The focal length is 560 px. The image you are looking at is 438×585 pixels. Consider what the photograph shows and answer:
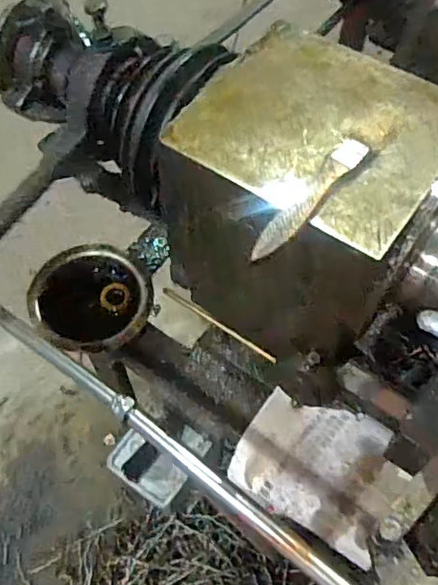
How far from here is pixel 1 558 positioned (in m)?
1.184

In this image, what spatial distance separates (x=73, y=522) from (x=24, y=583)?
0.161 meters

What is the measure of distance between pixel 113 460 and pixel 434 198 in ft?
1.440

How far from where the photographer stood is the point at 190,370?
0.628 meters

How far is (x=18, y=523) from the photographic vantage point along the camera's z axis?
121.6 cm

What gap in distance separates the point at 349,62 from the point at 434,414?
0.271 meters

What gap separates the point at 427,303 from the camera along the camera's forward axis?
402 millimetres

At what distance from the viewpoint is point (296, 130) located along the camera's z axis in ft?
1.297

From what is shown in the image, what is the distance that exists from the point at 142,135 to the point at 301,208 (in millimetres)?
157

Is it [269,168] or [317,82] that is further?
[317,82]

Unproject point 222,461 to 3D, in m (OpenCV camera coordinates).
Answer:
(0.004, 0.195, 0.632)

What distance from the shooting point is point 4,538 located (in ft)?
3.942

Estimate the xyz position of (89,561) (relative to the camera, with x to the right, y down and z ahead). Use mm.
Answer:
(-282, 584, 1162)

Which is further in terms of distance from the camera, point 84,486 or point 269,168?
point 84,486

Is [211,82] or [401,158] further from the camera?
[211,82]

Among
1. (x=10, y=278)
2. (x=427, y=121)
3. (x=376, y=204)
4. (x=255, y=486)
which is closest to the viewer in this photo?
(x=376, y=204)

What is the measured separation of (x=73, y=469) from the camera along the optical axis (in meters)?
1.260

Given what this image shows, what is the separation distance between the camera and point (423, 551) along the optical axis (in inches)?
15.62

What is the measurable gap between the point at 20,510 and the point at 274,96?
3.768ft

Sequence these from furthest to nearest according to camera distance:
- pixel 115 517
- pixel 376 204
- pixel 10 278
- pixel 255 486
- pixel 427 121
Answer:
pixel 115 517 → pixel 10 278 → pixel 255 486 → pixel 427 121 → pixel 376 204

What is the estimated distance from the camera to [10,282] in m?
0.695

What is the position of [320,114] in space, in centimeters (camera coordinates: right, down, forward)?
(7.0, -12.3, 40.2)

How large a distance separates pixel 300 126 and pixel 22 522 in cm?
115.3
